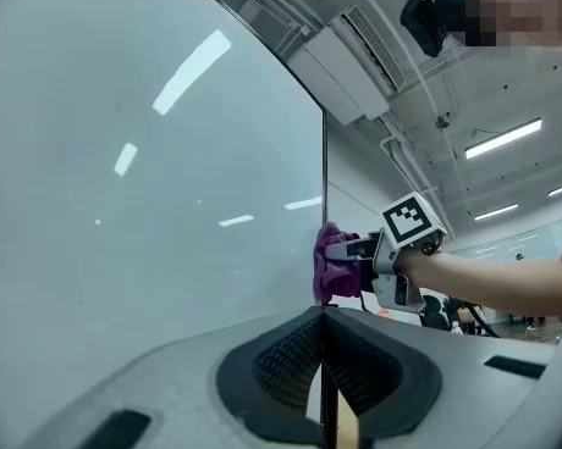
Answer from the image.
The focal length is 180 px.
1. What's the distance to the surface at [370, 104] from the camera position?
Approximately 144 centimetres.
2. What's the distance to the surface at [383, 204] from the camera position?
Approximately 224 centimetres.
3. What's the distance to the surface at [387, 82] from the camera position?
Approximately 123 centimetres.
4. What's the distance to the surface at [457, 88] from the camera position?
Approximately 139 centimetres.
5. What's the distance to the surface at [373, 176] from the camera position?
Approximately 227 centimetres.
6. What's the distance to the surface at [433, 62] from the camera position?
Approximately 117 centimetres.
